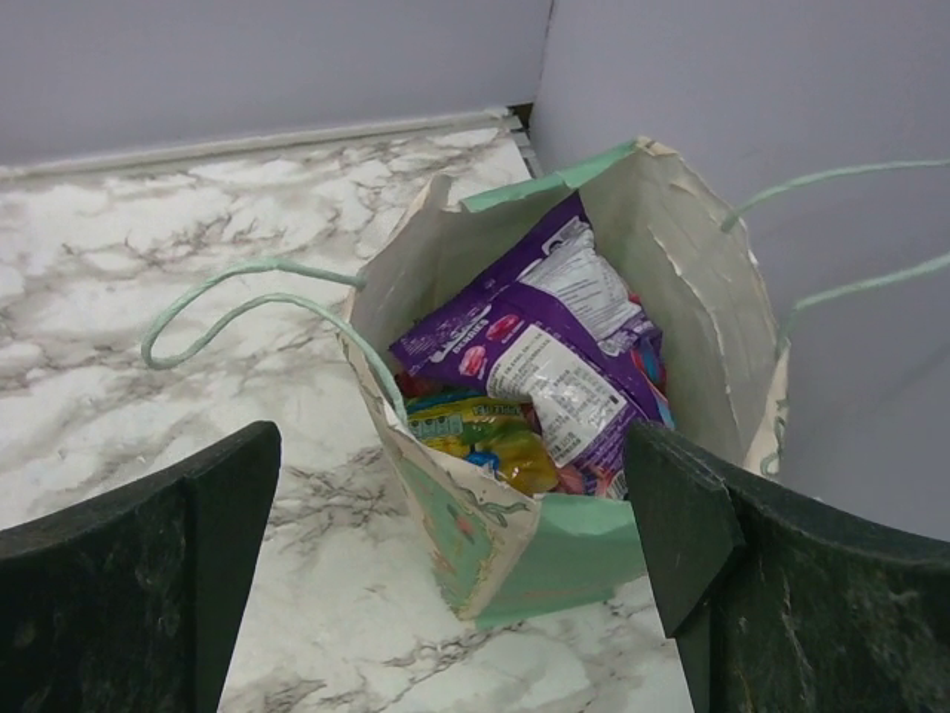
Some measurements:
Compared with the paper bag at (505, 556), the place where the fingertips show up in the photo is higher.
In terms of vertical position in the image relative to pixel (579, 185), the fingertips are further down.
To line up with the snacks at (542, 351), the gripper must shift right.
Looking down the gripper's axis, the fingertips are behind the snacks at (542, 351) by 9.6 cm.
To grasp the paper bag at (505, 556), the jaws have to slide right.
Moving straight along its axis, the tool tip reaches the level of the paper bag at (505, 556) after 1.0 cm.
